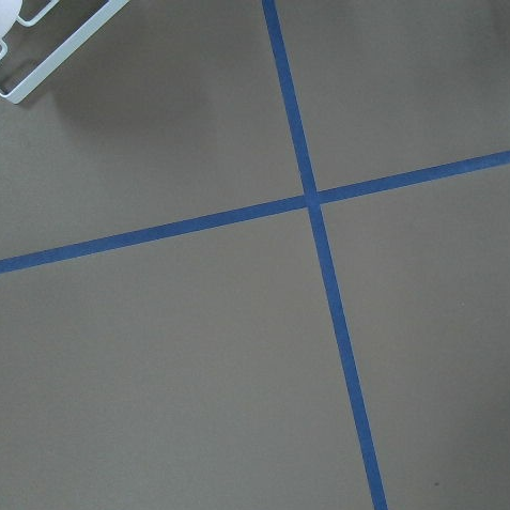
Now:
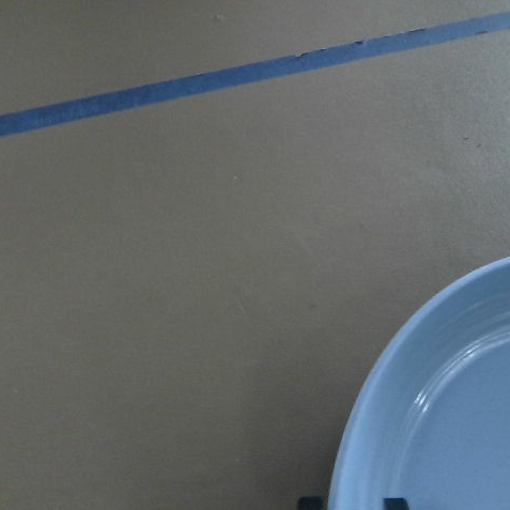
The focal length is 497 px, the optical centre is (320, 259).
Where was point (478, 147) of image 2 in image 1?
out of view
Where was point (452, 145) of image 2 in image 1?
out of view
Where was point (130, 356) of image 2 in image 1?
out of view
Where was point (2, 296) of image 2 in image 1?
[454, 260]
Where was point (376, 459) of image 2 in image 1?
out of view
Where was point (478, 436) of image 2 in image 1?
out of view
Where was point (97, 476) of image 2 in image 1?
[495, 344]
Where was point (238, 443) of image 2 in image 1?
out of view
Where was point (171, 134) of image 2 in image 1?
out of view
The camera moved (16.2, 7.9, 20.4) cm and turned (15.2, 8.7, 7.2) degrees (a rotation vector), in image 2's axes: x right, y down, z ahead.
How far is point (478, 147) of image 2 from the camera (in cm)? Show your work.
Match in image 1: out of view, so can't triangulate
Estimated depth: about 22.6 cm
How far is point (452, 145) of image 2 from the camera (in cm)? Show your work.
Match in image 1: out of view, so can't triangulate
Estimated depth: about 22.4 cm
